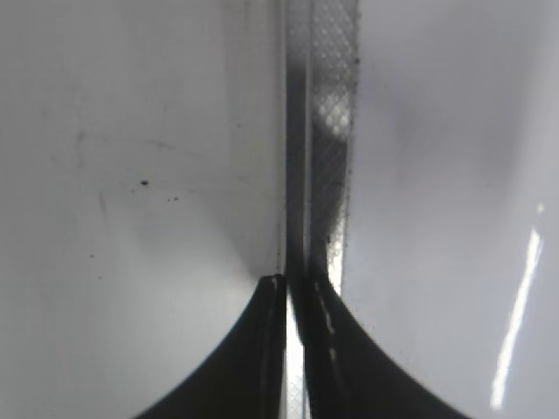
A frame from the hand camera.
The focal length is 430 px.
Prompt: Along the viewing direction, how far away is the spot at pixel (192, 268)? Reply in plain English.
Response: 0.123 m or so.

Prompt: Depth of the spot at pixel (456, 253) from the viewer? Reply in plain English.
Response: Roughly 0.127 m from the viewpoint.

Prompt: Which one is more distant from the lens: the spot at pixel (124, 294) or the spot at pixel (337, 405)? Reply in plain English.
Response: My answer is the spot at pixel (124, 294).

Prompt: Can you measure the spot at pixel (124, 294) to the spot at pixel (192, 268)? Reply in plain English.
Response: Close to 0.022 m.

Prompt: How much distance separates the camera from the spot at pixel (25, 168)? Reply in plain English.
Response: The camera is 0.109 m from the spot at pixel (25, 168).

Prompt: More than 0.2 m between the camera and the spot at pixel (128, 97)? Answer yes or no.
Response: no

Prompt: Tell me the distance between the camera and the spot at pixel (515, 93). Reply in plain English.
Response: Looks like 0.109 m.

